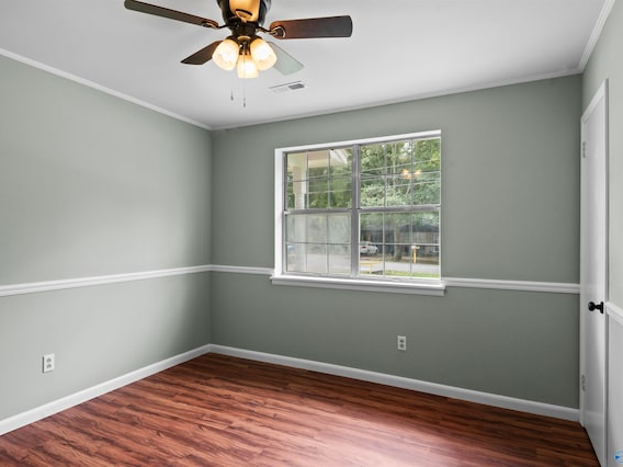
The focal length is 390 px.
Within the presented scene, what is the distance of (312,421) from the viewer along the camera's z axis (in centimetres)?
281

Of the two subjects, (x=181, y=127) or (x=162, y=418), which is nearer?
(x=162, y=418)

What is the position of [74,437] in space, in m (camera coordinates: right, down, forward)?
(-1.57, 1.35, 2.54)

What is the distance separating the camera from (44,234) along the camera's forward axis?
2.83m

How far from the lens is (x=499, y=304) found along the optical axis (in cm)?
305

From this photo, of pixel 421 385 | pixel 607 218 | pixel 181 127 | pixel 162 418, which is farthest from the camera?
pixel 181 127

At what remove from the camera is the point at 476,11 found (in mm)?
2099

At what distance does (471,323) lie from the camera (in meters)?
3.16

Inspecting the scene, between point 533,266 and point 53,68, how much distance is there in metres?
3.89

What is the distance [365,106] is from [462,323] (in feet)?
6.92

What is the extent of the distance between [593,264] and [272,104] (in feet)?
9.23

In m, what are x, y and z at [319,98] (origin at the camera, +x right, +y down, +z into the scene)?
(0.07, -1.20, 3.43)

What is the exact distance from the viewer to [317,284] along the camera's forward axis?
12.6 feet

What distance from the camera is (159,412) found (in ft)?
9.57

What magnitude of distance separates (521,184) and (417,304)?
4.15ft

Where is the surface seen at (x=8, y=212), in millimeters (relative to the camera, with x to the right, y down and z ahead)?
(-2066, -146, 2613)

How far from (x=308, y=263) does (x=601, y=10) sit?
298 cm

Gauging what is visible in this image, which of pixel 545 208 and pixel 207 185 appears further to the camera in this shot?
pixel 207 185

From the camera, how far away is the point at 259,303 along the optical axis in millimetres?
4156

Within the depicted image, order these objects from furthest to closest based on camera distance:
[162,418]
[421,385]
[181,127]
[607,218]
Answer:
[181,127], [421,385], [162,418], [607,218]

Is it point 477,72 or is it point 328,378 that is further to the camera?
point 328,378

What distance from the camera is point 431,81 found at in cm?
305

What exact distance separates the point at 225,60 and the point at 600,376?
2.76m
